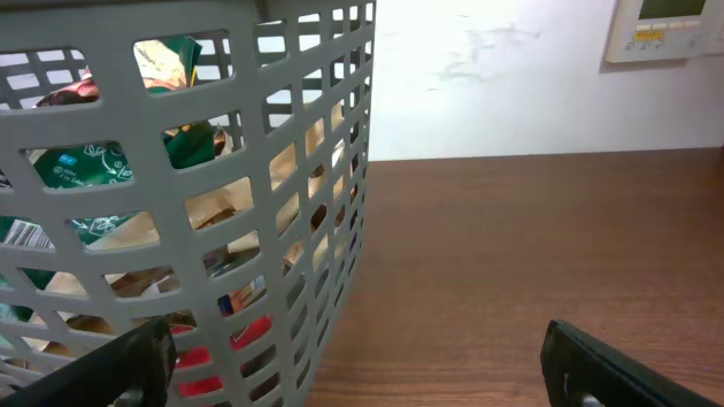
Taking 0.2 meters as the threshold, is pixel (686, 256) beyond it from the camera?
Yes.
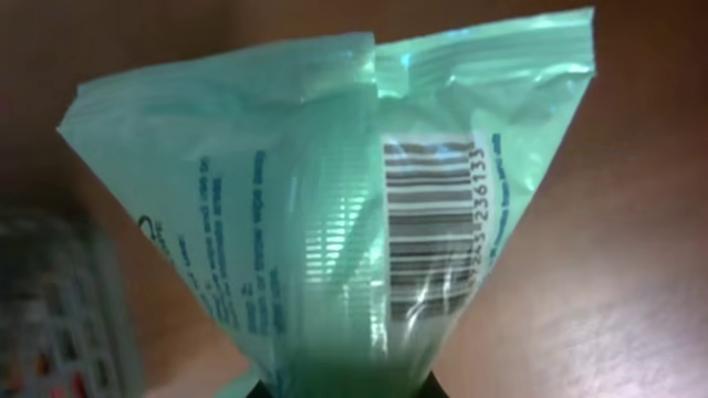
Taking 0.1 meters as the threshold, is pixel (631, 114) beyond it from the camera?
Yes.
